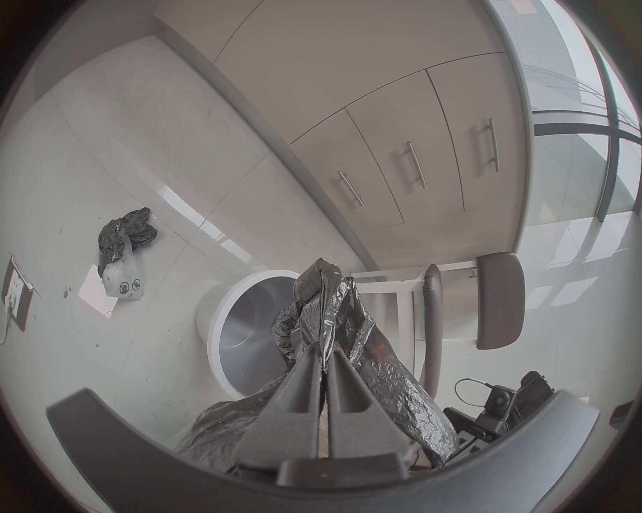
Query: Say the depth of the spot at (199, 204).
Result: 38.7 cm.
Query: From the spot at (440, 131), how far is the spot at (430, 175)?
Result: 13.5 cm.
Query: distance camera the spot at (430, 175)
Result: 43.2 cm.
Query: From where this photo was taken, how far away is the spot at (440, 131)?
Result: 32.2 cm.
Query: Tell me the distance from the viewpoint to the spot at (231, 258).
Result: 44.8 cm.
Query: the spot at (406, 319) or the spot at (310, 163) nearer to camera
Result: The spot at (406, 319).
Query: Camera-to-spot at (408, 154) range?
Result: 41.0 cm.
